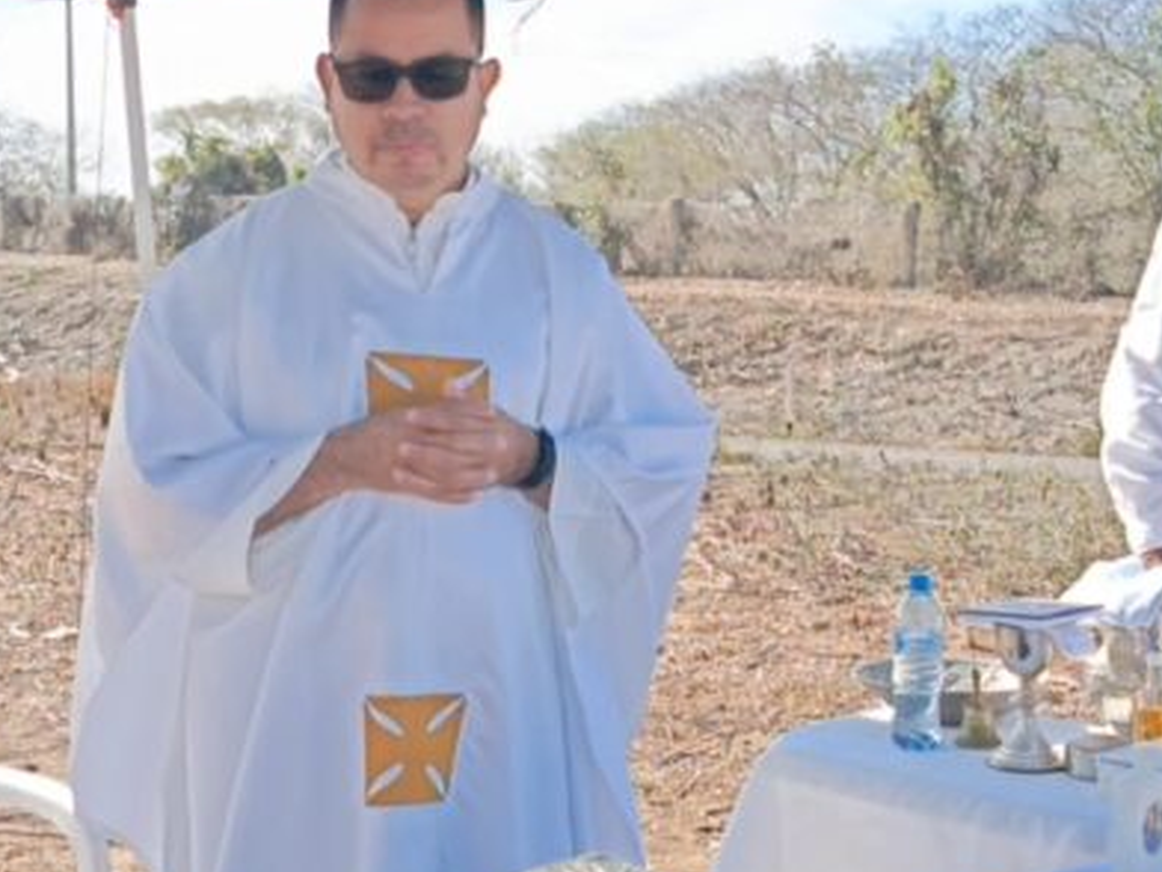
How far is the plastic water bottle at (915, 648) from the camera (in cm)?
345.9
